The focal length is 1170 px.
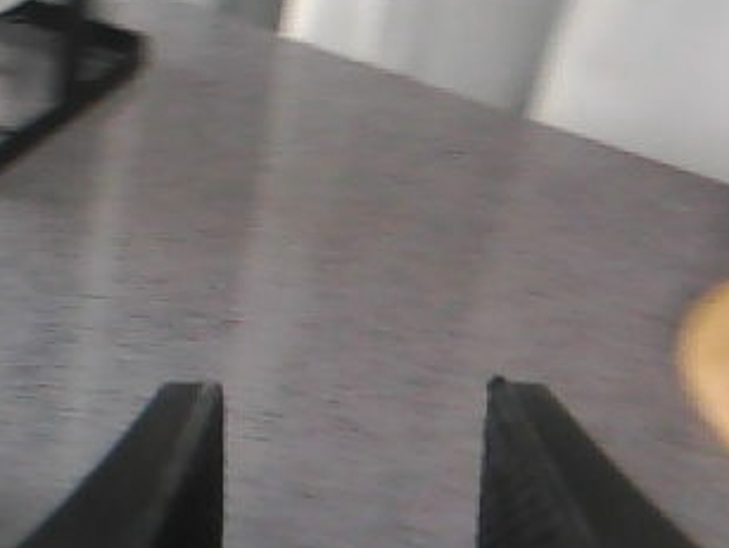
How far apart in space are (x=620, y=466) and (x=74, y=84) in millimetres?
269

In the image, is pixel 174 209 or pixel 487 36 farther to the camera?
pixel 487 36

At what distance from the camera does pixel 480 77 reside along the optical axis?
0.594 m

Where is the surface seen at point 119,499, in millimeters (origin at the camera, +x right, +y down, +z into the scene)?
(-19, 17, 92)

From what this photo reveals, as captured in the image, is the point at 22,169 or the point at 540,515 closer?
the point at 540,515

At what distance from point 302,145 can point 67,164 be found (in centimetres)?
10.1

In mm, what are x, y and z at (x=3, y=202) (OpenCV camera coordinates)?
(-134, -26, 431)

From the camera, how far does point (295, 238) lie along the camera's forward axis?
44.8cm

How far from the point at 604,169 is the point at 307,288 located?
17.7 cm

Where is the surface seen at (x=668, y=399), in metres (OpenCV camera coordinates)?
(0.105, 0.043, 0.412)

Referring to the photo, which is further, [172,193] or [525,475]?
[172,193]

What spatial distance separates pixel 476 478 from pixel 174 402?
266 mm

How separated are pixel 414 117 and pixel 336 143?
5.0 cm

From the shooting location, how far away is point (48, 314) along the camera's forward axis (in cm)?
38.8

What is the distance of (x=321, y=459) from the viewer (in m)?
0.360

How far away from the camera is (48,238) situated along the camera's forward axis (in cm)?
42.0

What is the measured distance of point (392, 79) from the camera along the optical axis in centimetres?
56.6

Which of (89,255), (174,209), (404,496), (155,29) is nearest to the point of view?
(404,496)

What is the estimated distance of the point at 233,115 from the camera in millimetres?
514

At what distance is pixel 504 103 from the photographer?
1.957 feet

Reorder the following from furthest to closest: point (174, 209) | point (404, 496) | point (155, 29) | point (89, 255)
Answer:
1. point (155, 29)
2. point (174, 209)
3. point (89, 255)
4. point (404, 496)

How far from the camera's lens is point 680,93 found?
54.0 cm

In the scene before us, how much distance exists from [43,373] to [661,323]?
0.744 ft
